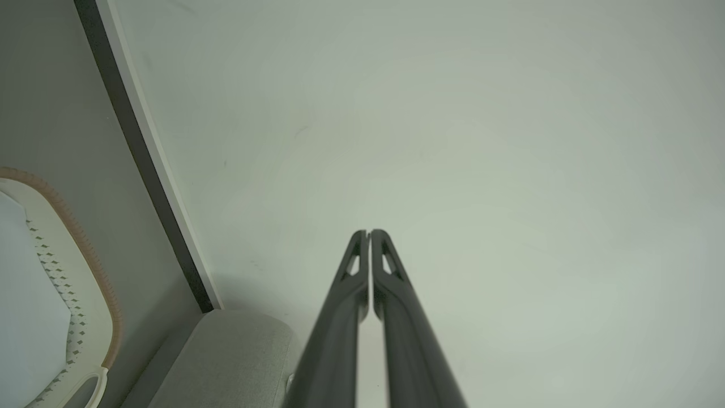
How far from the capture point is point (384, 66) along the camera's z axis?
0.491m

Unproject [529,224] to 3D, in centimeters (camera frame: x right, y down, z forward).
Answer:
(40.1, 1.8, 65.5)

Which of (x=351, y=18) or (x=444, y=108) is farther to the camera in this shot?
(x=444, y=108)

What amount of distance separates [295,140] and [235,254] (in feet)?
1.187

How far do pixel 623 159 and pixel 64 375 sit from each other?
103.0 cm

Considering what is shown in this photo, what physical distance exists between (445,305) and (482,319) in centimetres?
13.5

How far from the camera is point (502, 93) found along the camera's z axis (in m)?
0.510

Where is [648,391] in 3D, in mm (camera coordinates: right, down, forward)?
(1147, 702, 1027)

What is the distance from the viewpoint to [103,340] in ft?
1.230

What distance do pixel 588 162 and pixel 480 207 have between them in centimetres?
23.4

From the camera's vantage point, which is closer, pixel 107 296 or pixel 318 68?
pixel 107 296

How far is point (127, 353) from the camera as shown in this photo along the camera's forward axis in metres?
0.564

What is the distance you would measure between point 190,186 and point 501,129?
680 mm

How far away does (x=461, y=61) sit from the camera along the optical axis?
1.590 feet

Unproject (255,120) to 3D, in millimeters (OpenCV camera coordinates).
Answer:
(-212, -189, 544)

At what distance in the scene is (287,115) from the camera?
538 millimetres

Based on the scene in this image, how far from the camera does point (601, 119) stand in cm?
52.2

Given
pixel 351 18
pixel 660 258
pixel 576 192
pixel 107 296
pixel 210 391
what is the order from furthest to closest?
pixel 660 258 → pixel 576 192 → pixel 210 391 → pixel 351 18 → pixel 107 296

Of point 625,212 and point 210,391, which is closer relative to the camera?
point 210,391

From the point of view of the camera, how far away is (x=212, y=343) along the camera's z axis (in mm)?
604

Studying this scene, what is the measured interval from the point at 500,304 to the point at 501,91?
0.587 m

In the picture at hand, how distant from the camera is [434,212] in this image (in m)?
0.648

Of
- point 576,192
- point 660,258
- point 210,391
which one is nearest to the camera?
point 210,391
